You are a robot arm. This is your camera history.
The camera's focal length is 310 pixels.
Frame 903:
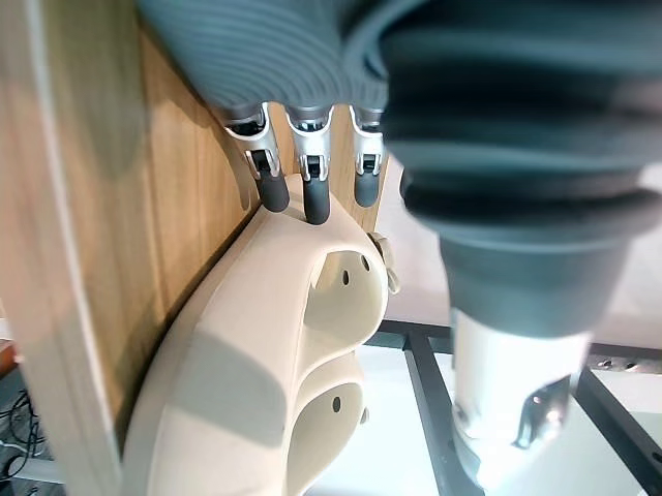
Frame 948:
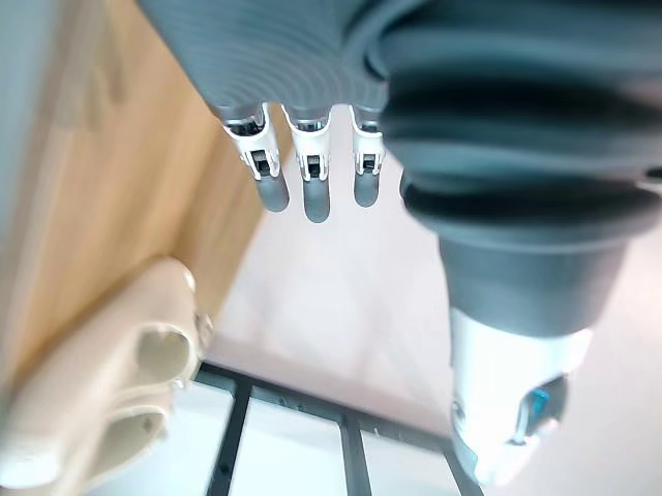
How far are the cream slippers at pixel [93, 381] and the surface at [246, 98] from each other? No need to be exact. They're about 23 cm apart.
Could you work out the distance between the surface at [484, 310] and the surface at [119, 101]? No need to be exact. Best guess: 19 cm.
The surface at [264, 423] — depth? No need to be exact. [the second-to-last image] About 6 cm from the camera.
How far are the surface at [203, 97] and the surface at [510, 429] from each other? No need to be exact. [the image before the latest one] It's about 10 cm.
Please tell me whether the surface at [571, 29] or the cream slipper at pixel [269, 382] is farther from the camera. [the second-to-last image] Probably the cream slipper at pixel [269, 382].
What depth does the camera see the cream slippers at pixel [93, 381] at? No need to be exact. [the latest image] 21 cm or so.
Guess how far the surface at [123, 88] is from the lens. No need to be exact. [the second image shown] The depth is 16 cm.
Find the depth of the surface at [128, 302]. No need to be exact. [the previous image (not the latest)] It's roughly 6 cm from the lens.
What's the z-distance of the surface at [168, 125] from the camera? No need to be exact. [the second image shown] Depth: 21 cm.
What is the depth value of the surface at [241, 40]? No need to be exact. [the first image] Somewhere near 5 cm.
